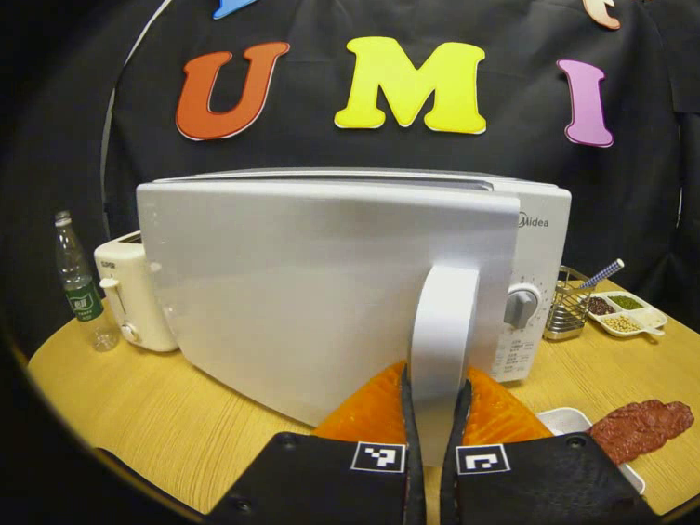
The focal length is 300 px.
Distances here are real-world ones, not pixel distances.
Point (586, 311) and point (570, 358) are 92 mm apart.
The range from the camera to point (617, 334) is 288 mm.
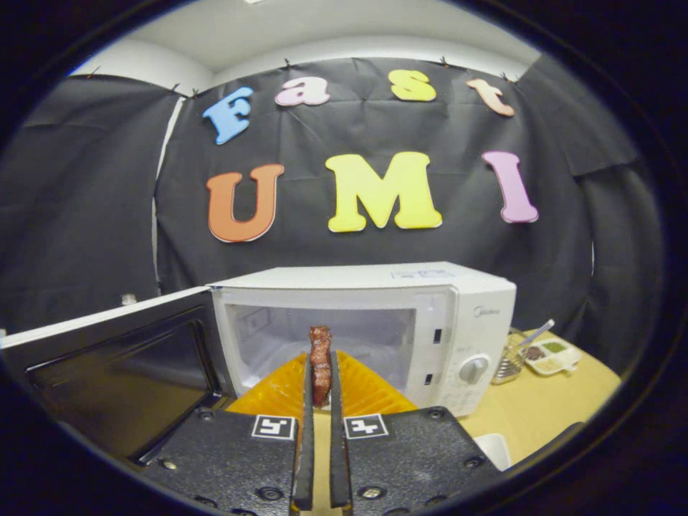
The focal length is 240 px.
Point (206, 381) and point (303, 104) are 1010 mm apart.
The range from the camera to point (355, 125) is 702 mm.
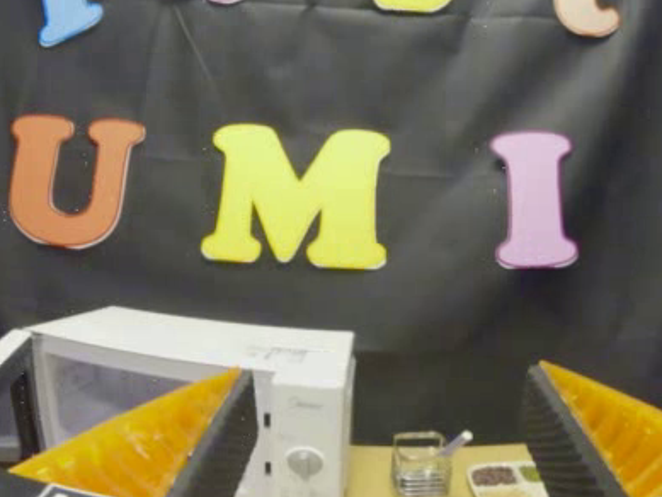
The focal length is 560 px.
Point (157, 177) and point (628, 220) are 965 mm apart.
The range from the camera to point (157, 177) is 1054 mm.
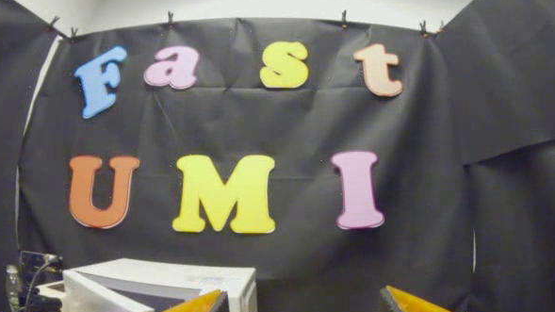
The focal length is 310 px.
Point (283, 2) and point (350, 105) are 1011 mm apart.
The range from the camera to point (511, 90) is 775 mm.
